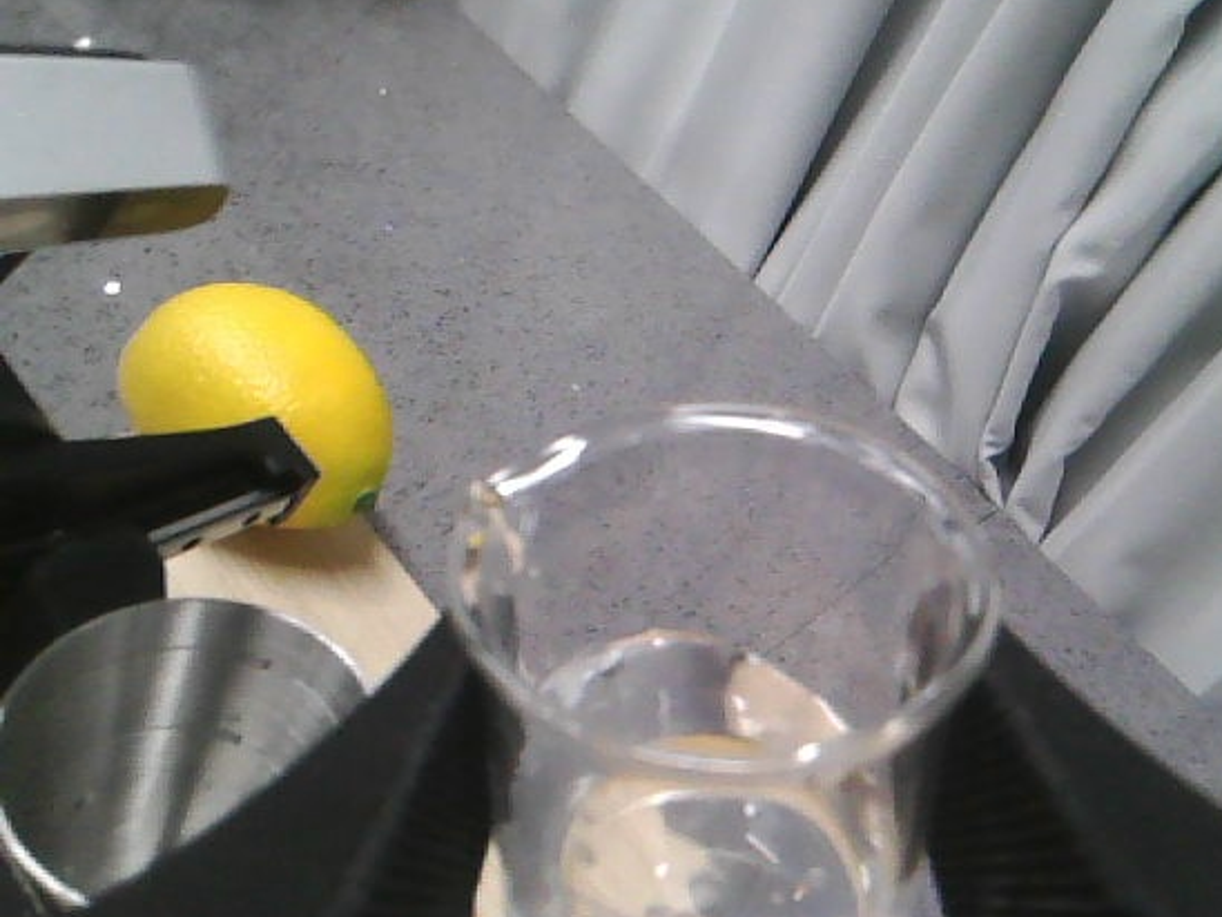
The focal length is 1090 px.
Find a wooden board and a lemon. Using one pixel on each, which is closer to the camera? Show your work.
Wooden board: at (340, 581), depth ≈ 33.7 cm
Lemon: at (226, 355), depth ≈ 30.6 cm
Depths: 30.6 < 33.7
Closer to the camera: lemon
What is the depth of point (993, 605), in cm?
10.1
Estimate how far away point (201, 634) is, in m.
0.153
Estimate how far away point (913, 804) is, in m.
0.096
